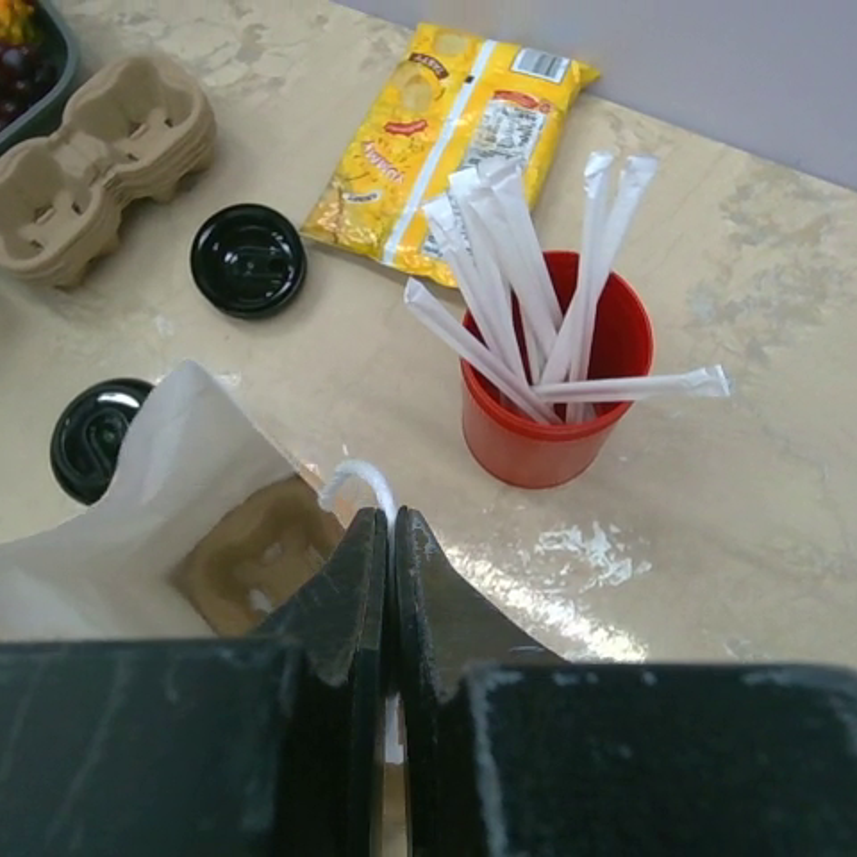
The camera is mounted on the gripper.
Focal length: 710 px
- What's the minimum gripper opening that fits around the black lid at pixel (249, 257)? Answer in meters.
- 0.091 m.
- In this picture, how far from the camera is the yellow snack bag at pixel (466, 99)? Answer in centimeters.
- 57.7 cm.
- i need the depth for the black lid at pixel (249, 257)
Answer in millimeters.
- 564 mm.
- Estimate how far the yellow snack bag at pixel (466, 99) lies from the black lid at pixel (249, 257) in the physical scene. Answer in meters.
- 0.223 m.
